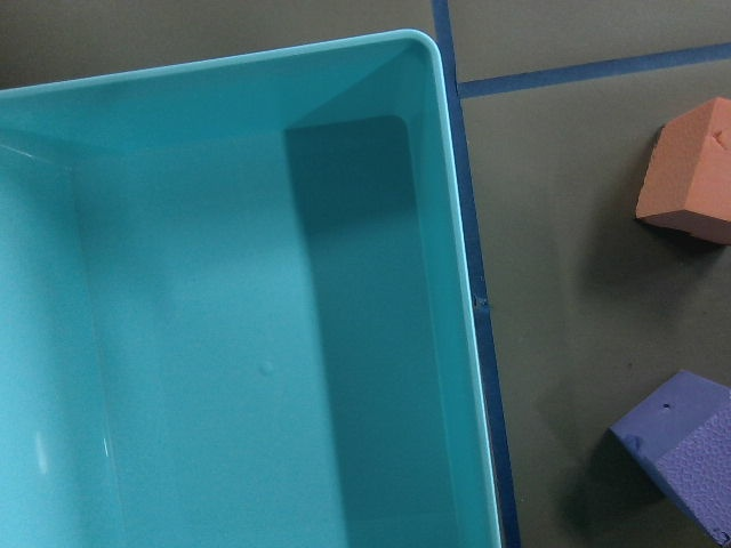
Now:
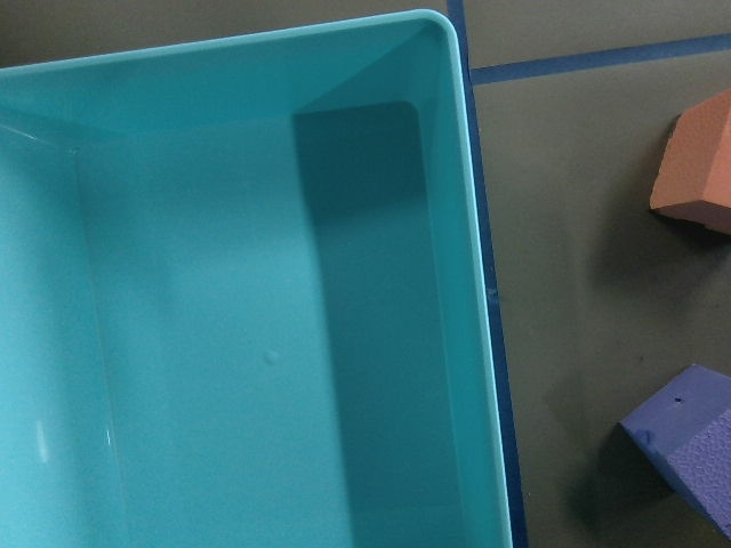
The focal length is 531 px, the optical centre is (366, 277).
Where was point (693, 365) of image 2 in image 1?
[682, 371]
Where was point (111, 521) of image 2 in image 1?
[109, 531]
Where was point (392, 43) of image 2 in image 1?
[378, 62]
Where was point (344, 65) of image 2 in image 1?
[333, 82]
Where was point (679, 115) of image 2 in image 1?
[662, 126]
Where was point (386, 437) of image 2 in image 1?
[380, 445]
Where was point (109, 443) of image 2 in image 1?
[107, 454]
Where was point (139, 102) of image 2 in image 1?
[134, 120]
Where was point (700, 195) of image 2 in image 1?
[683, 205]
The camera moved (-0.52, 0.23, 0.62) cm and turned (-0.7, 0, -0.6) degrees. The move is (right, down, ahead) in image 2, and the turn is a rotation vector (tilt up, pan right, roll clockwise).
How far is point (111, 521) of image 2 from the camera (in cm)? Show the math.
In image 1: (109, 531)
Lens distortion: small
Corrected for the turn = (109, 531) rotated by (0.7, 0, 0.6) degrees = (108, 520)
Shift in x = 108 - 111 = -3 px, too small to triangulate
Depth by eye ≈ 34.4 cm
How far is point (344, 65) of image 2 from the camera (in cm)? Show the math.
In image 1: (333, 82)
Lens distortion: small
Corrected for the turn = (333, 82) rotated by (0.7, 0, 0.6) degrees = (335, 74)
Shift in x = 335 - 344 = -9 px, too small to triangulate
Depth by eye ≈ 26.9 cm
